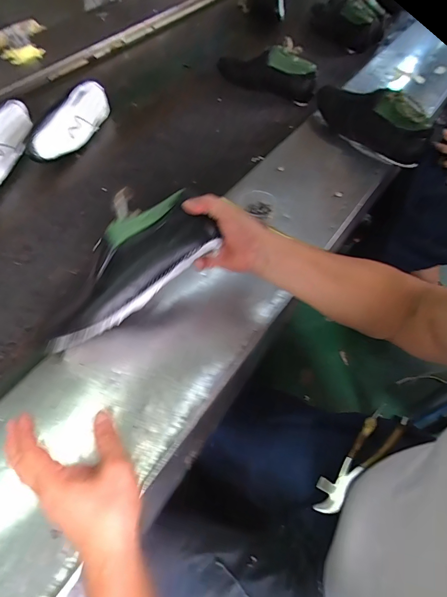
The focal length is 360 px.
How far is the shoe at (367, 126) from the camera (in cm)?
74.5
